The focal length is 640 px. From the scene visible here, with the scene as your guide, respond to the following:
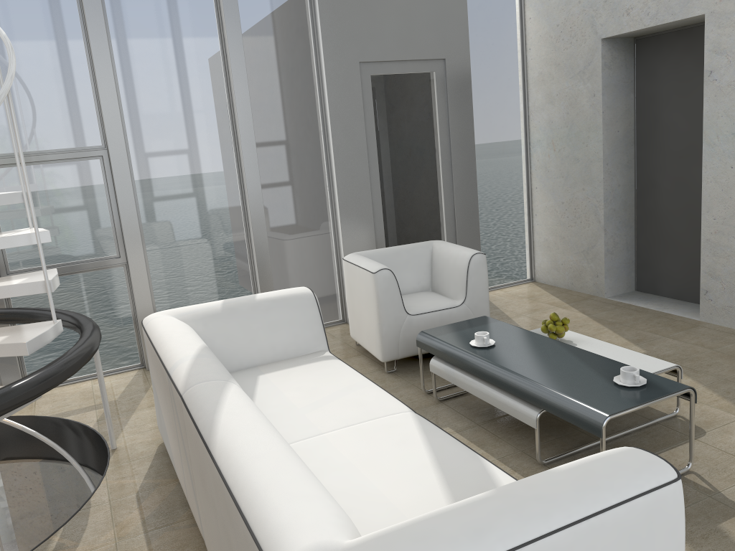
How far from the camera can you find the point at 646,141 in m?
5.18

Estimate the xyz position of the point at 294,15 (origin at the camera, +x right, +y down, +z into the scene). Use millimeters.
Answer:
(-555, -1983, 4851)

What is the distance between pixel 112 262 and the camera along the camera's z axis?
4520 millimetres

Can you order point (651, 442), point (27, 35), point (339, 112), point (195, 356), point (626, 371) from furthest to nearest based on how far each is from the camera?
point (339, 112) → point (27, 35) → point (651, 442) → point (626, 371) → point (195, 356)

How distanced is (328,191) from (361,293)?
4.06 ft

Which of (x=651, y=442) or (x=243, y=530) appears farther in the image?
(x=651, y=442)

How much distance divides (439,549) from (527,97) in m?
5.26

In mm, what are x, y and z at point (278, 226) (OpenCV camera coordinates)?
(-708, -390, 5045)

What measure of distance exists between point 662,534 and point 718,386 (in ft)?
7.86

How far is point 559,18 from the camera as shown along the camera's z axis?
17.5 ft

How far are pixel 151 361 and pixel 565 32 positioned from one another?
4244 mm

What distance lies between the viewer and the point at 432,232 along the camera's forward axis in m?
5.57

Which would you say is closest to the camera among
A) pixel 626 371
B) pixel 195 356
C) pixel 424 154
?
pixel 195 356

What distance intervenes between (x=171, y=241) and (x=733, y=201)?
3911mm

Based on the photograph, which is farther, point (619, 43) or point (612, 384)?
point (619, 43)

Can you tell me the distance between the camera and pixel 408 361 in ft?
14.2

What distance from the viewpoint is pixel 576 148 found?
5420mm

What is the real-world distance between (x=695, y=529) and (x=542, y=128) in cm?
411

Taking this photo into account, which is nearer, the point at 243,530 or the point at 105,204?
the point at 243,530

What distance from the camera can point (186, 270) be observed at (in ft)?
15.7

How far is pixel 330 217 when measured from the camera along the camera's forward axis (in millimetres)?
5228

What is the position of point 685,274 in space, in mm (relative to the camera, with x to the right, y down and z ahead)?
(2532, -9, 5062)

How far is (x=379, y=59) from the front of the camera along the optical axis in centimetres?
508
